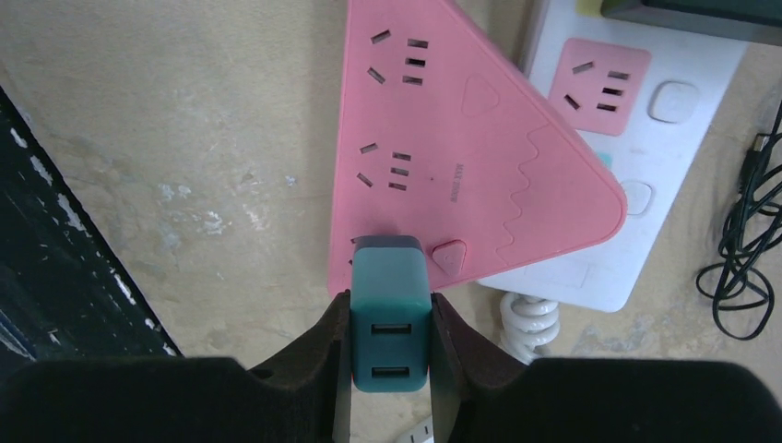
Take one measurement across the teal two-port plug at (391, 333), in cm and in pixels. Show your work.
Real span ≈ 5.6 cm
Endpoints: (391, 236), (391, 391)
Span in pixels = 391 - 236 = 155 px
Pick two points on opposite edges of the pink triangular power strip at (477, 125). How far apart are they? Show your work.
Real span ≈ 9.7 cm
Endpoints: (477, 29), (477, 279)
Span in pixels = 279 - 29 = 250 px
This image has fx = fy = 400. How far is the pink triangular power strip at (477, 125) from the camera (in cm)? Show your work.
Depth = focal length · real span / span in pixels = 400 · 9.7 / 250 = 15.5 cm
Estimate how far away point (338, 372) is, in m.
0.082
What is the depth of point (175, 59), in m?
0.167
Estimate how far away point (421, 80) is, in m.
0.146
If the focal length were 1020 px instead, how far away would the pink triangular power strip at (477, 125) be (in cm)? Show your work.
Depth = focal length · real span / span in pixels = 1020 · 9.7 / 250 = 39.6 cm
